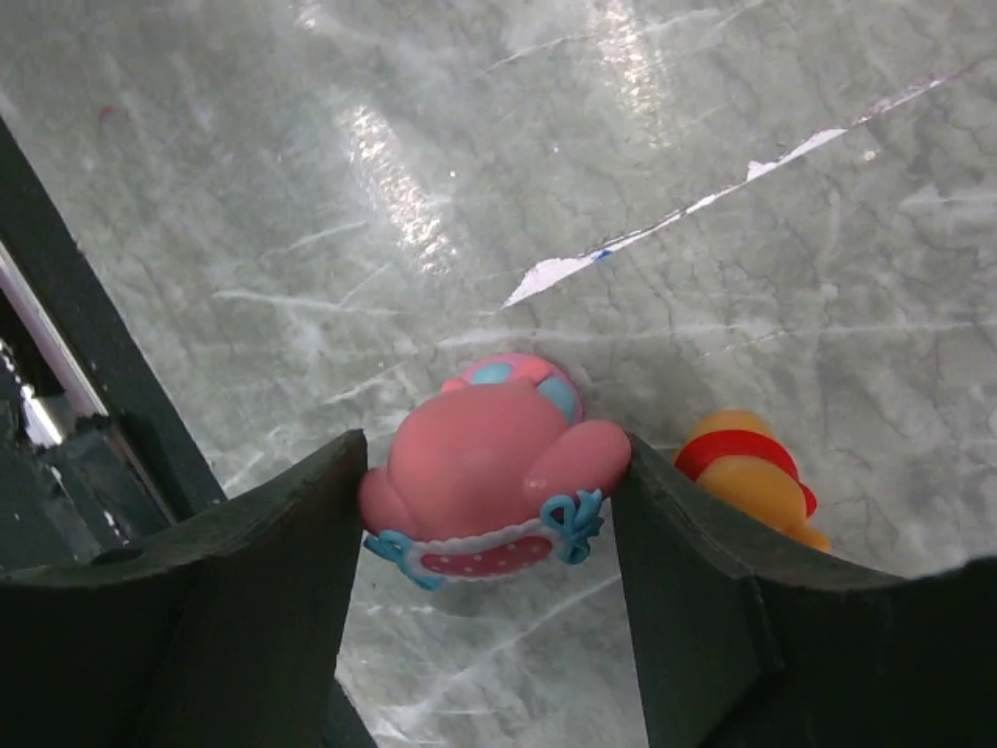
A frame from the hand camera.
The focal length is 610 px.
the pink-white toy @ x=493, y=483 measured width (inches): 1.7
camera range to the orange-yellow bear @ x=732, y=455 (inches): 4.9
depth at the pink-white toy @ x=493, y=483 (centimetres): 11.1
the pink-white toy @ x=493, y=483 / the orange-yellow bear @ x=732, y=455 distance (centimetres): 5.1
